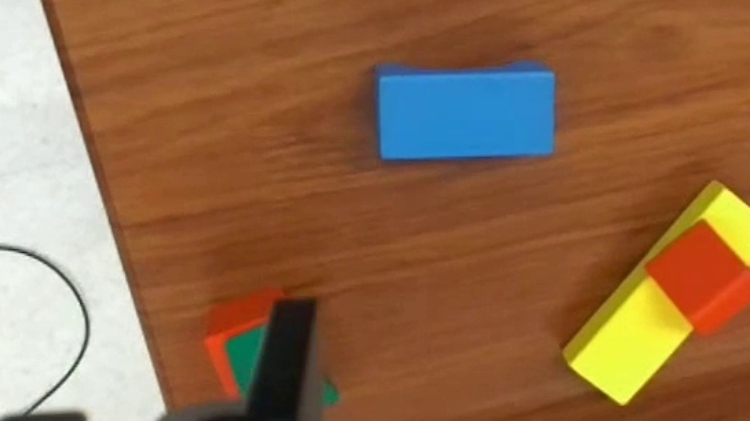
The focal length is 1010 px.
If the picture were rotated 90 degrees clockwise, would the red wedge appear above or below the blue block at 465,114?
below
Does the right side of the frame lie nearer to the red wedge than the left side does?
yes
